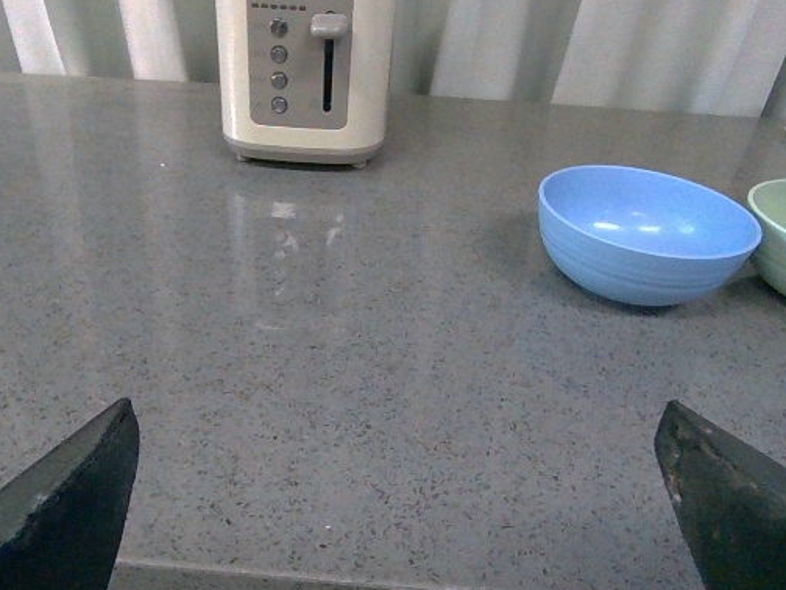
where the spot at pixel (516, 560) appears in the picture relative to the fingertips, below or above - below
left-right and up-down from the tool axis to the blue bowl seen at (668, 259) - right: 0.182 m and down: 0.091 m
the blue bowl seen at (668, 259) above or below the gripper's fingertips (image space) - above
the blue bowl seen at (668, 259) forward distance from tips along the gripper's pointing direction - 0.236 m
